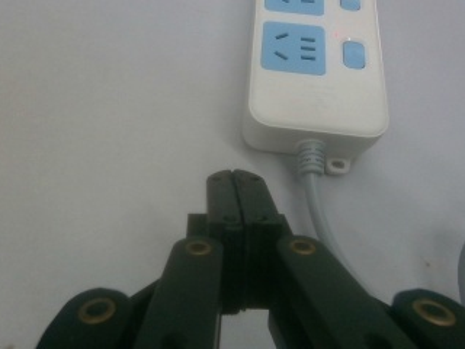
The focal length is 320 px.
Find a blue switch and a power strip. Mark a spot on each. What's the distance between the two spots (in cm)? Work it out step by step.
Blue switch: pixel (353, 48), depth ≈ 17.0 cm
Power strip: pixel (317, 92), depth ≈ 15.9 cm
Gap in the image plane ≈ 3.6 cm
Depth gap = 17.0 − 15.9 = 1.1 cm
Straight-line distance = √(gap in the image plane² + depth gap²) = √(3.6² + 1.1²) = 3.8 cm
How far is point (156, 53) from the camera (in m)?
0.202
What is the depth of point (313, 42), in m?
0.170
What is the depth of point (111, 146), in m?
0.177
